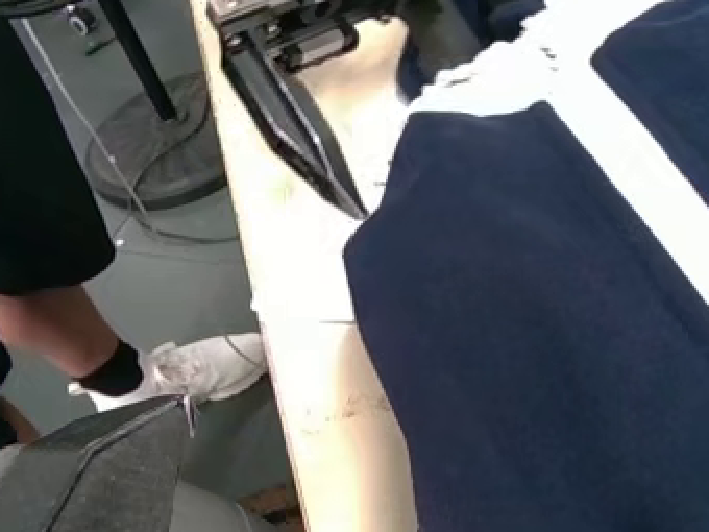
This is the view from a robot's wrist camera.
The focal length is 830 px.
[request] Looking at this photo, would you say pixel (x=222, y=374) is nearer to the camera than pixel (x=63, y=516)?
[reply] No.
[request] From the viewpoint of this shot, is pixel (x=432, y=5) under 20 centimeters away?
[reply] No.
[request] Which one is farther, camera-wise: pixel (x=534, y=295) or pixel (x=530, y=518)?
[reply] Pixel (x=534, y=295).
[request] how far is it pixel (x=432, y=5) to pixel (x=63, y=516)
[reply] 27.2 centimeters.
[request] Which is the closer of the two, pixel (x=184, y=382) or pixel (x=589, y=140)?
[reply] Pixel (x=589, y=140).
